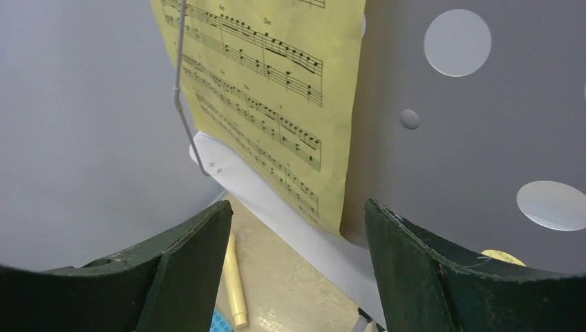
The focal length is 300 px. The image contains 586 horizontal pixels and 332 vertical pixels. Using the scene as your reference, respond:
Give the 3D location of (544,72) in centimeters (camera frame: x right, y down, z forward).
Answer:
(6.9, -2.8, 8.4)

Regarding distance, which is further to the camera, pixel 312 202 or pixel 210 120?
pixel 210 120

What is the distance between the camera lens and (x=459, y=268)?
0.228ft

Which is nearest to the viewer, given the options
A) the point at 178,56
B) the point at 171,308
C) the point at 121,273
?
the point at 121,273

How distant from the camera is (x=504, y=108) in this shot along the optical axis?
9.6cm

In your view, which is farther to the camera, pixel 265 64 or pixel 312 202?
pixel 312 202

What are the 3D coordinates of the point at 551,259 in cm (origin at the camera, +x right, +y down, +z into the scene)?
(9.6, 3.4, 11.3)

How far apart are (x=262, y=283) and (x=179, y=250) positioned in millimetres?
626

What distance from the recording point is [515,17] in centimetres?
8.0

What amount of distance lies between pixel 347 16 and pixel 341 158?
63 mm

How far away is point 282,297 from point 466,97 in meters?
0.620

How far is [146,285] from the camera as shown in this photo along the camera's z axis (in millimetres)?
72

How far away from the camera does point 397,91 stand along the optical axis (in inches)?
4.71

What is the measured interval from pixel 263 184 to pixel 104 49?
1.616 feet

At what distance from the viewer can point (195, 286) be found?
100mm

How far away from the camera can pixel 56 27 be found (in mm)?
479

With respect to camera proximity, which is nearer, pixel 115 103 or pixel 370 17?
pixel 370 17

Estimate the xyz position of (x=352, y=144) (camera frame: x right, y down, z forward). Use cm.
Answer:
(2.8, -1.3, 15.6)

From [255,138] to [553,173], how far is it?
16.5 centimetres

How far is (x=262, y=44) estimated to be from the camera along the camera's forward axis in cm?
15.0

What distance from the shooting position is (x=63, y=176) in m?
0.556

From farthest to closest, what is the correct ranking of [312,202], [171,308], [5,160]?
[5,160] → [312,202] → [171,308]

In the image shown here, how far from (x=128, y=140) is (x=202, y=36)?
0.539 meters
